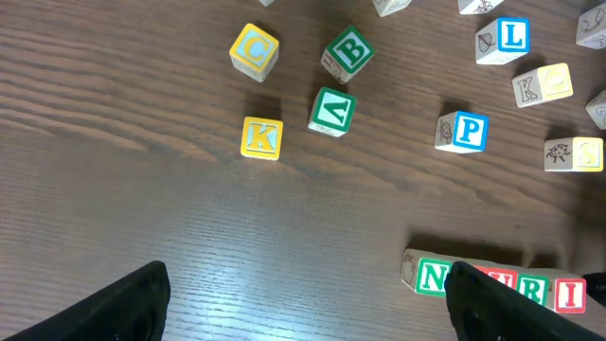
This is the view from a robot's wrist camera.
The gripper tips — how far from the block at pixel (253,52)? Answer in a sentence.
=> The straight-line distance between the gripper tips and the block at pixel (253,52) is 19.6 cm.
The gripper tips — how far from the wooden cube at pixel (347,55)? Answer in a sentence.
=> The straight-line distance between the gripper tips and the wooden cube at pixel (347,55) is 20.2 cm.
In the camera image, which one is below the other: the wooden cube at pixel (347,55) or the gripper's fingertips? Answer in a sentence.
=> In the camera image, the gripper's fingertips are below the wooden cube at pixel (347,55).
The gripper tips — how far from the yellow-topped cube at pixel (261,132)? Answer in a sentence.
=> The straight-line distance between the gripper tips and the yellow-topped cube at pixel (261,132) is 16.1 cm.
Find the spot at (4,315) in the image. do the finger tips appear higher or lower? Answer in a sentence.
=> In the image, the finger tips appear higher than the spot at (4,315).
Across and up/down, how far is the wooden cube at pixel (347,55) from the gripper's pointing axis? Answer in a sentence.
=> To line the gripper up with the wooden cube at pixel (347,55) in its own frame, it should move 3.5 cm to the right and 4.6 cm up.
